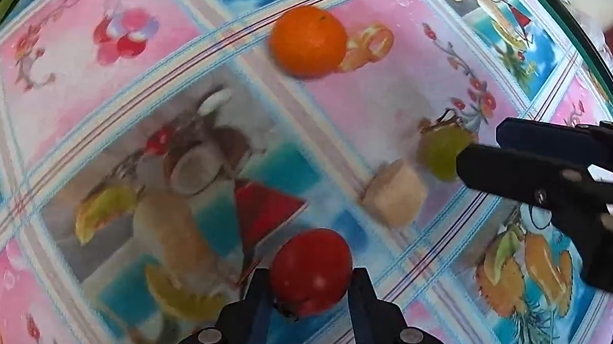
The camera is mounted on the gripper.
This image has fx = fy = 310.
Before the grasp: does the red tomato at pixel x=311, y=271 fit within a 5 centimeters grip aperture? Answer in JSON. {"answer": true}
What distance separates the red tomato at pixel x=311, y=271 from the camera? (Unit: cm) Round it. Answer in JSON. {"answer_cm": 10}
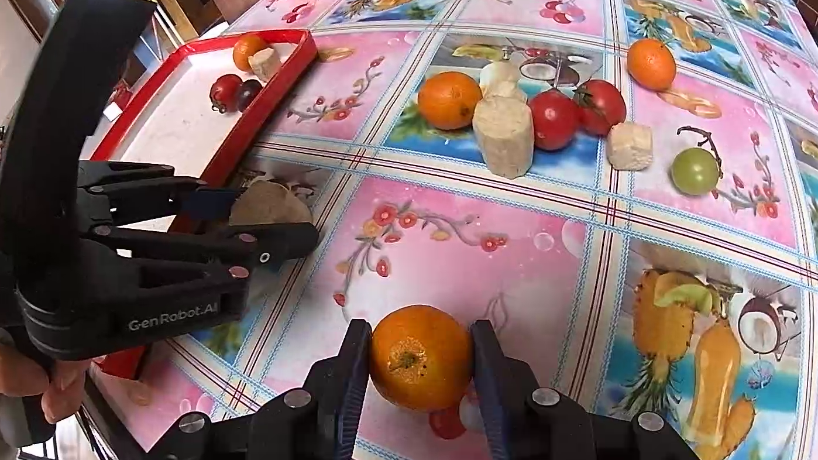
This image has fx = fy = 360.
Before the grasp: does the orange at pixel x=420, y=359 fit within a 7 centimeters grip aperture? Answer in JSON. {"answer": true}
What distance separates the orange at pixel x=420, y=359 from the camera? (Unit: cm) Round it. Answer in JSON. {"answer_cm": 10}
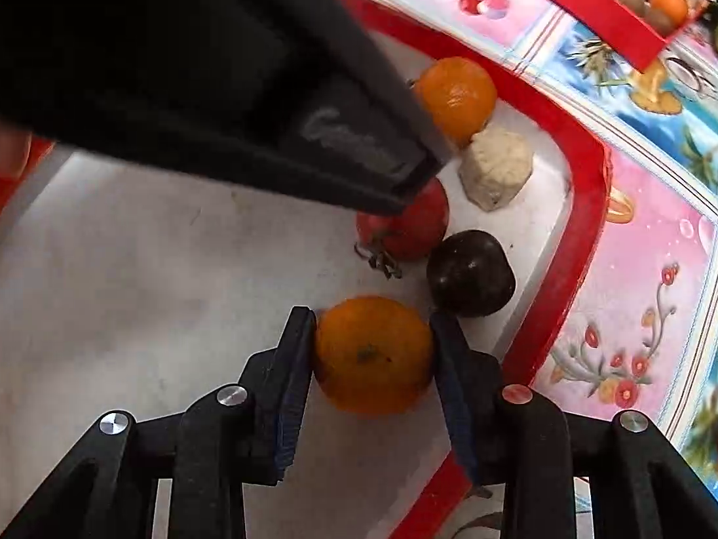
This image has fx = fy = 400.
Before the grasp: does the plum at pixel x=470, y=272 fit within a 5 centimeters grip aperture? Answer in JSON. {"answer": true}
What distance separates the plum at pixel x=470, y=272 from the camera? (Unit: cm) Round it. Answer in JSON. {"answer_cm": 12}
